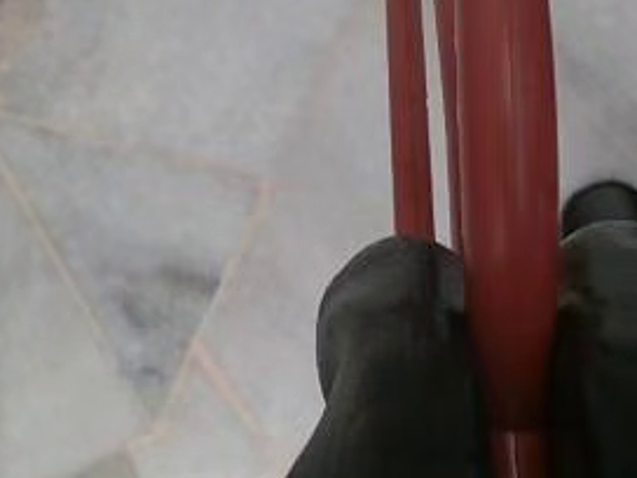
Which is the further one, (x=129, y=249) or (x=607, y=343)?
(x=129, y=249)

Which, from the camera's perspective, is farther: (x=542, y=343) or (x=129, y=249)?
(x=129, y=249)

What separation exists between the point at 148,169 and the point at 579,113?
0.299 m

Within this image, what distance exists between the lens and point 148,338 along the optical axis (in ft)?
2.247

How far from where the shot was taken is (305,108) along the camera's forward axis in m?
0.648

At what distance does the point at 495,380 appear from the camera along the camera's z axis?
78 mm

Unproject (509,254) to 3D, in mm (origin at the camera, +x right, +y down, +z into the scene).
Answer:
(16, 1, 77)

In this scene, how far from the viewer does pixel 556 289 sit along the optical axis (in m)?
0.079

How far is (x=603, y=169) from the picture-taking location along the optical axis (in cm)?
61.0

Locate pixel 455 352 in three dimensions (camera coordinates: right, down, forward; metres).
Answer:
(0.011, 0.009, 0.078)

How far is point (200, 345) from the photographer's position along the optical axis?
67.3 centimetres

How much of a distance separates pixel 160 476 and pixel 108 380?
0.077 metres

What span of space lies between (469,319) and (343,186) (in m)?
0.570

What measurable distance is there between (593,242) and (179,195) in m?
0.604

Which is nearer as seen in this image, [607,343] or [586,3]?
[607,343]

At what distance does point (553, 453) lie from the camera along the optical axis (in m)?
0.073

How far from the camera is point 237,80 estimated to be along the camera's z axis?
0.658m

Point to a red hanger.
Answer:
(499,153)
